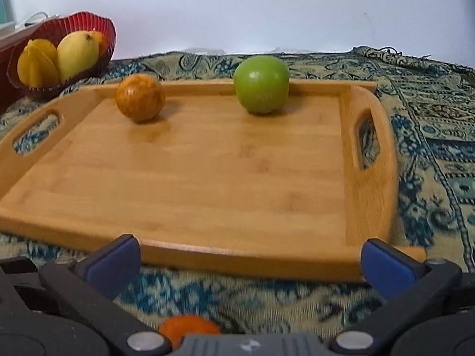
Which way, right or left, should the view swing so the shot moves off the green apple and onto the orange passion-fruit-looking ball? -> Left.
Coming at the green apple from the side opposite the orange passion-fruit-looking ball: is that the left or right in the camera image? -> Right.
